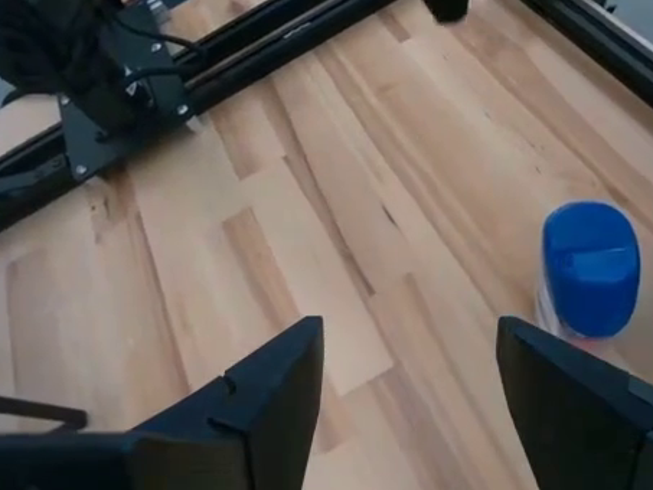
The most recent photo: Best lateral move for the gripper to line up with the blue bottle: right.
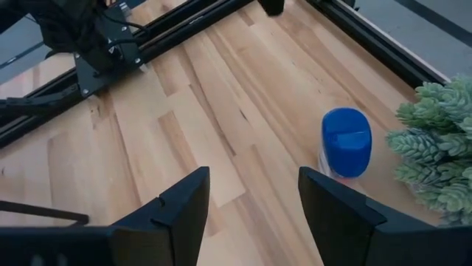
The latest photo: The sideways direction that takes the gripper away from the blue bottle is left.
